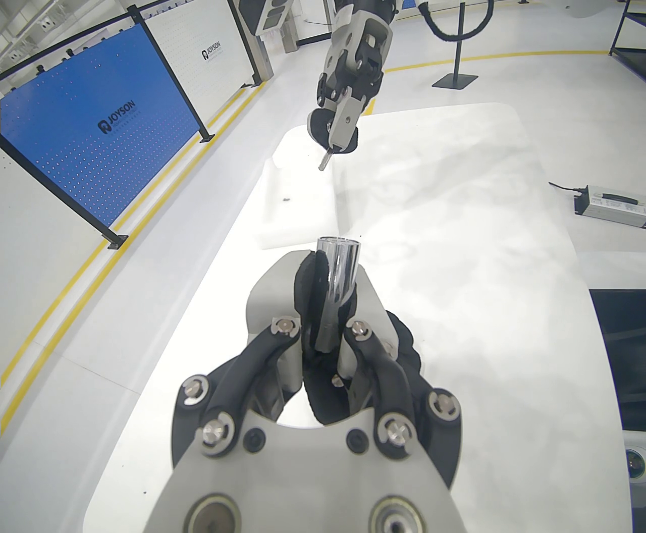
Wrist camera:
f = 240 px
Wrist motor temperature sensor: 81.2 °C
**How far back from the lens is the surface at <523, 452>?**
21.7 cm

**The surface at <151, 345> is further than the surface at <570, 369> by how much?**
95.5 cm

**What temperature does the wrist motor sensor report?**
81.2 °C

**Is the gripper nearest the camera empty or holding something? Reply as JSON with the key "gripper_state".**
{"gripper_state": "holding something"}

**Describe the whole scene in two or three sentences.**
A robot gripper holds a shiny metal cylinder over a white table, while another robot arm reaches in from the far side. The surroundings are a bright indoor space with a pale floor, yellow floor lines, and blue and white partition panels on the left.

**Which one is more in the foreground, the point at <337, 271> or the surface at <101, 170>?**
the point at <337, 271>

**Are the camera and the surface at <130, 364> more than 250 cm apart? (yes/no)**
no

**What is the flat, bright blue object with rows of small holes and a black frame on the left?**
A partition panel

